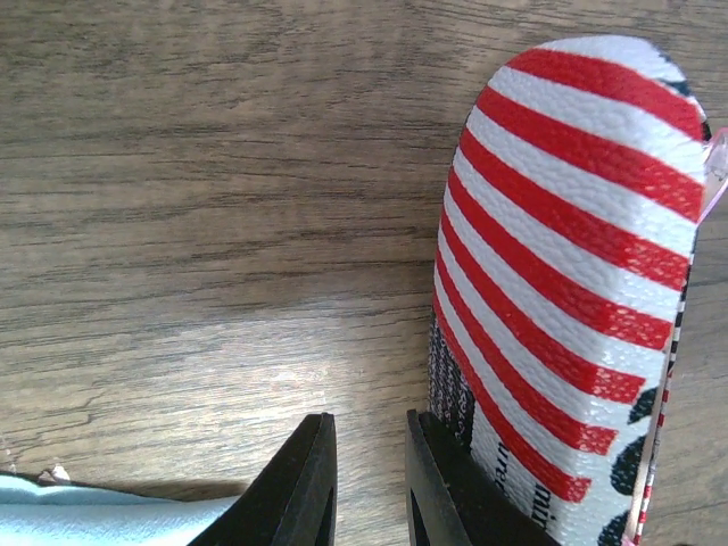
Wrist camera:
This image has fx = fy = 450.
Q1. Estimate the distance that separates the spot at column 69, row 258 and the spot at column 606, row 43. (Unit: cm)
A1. 11.6 centimeters

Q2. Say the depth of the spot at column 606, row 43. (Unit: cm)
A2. 5.5 centimeters

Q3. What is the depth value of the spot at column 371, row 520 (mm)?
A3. 150 millimeters

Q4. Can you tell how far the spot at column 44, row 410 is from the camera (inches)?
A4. 4.5 inches

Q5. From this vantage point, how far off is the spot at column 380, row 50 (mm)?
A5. 109 millimeters

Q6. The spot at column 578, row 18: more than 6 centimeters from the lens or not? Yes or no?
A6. yes

